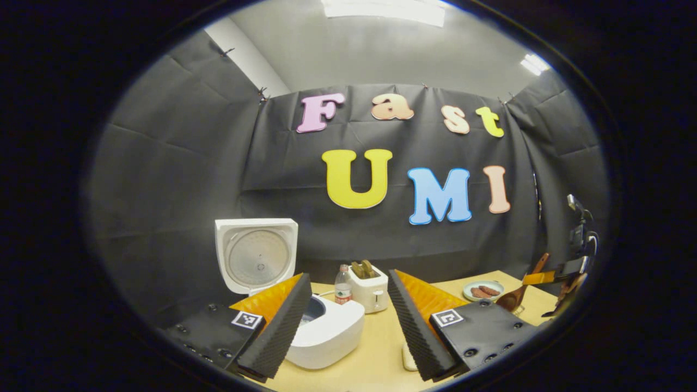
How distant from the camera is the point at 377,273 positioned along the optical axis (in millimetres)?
652

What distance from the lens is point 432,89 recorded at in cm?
90.2

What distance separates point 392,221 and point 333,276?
1.498 feet

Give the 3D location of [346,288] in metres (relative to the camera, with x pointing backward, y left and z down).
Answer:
(-0.596, 0.015, 0.396)

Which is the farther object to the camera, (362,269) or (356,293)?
(362,269)

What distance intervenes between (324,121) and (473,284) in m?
1.35

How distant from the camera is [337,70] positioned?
6.229 feet

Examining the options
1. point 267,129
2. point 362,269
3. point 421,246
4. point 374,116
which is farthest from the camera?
point 267,129

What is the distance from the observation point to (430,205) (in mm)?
840

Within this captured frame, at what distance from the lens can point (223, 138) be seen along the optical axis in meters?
0.76

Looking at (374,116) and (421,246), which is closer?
(421,246)

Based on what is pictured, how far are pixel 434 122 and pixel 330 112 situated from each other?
65.5 cm

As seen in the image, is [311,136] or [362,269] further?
[311,136]

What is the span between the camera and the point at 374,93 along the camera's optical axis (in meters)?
0.95

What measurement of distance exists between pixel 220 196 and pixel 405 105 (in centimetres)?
125.2

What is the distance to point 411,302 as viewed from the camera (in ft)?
0.29

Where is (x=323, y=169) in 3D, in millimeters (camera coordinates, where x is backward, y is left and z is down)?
(-904, 140, -183)

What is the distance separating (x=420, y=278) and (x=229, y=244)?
0.90 meters

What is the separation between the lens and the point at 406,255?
32.35 inches

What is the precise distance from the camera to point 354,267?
2.289 ft

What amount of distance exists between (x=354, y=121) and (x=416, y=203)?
0.64 metres

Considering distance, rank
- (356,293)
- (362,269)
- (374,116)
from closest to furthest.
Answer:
(356,293) < (362,269) < (374,116)

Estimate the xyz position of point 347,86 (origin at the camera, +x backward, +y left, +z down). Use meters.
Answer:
(-0.988, 0.016, -0.910)
